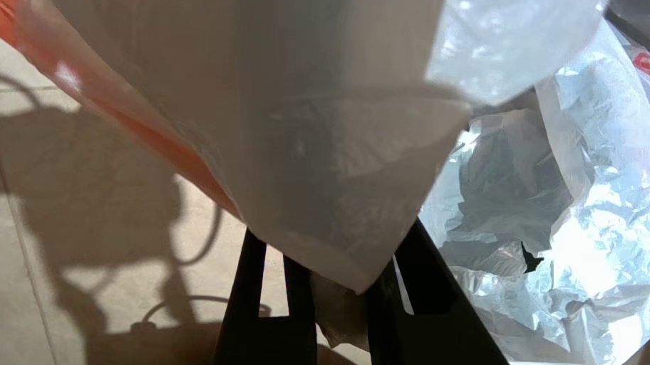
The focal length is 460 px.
measured depth of pixel [177, 364] - 51.6 centimeters
pixel [191, 259] distance from lens - 47.7 centimeters
pixel [116, 332] distance from viewpoint - 48.2 centimeters
pixel [84, 272] distance to camera - 45.1 centimeters
pixel [37, 329] camera distance - 45.8 centimeters
